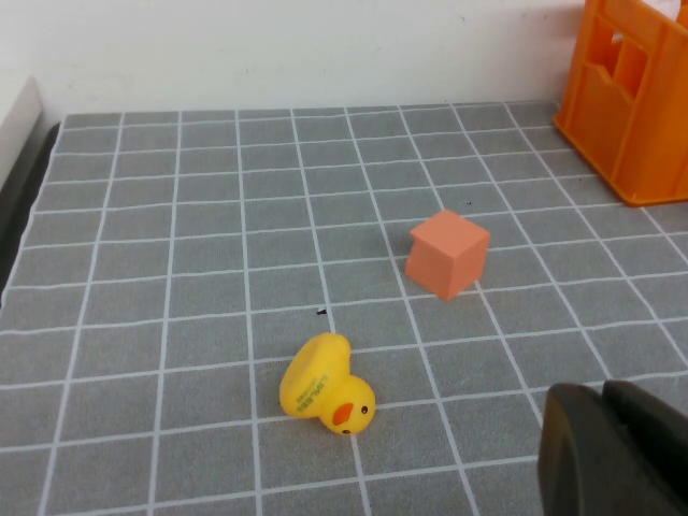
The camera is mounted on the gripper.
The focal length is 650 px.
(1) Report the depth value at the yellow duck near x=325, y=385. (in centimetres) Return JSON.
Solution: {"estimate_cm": 32.1}
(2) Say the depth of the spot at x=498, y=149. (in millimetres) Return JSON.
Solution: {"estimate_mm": 580}
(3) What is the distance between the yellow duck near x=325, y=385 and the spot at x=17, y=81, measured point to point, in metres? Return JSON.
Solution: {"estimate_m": 0.444}
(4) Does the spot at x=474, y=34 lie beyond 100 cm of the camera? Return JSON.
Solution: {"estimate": false}
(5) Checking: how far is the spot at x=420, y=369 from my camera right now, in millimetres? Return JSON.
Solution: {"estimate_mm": 379}
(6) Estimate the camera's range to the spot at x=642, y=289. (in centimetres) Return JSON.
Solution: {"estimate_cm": 43.7}
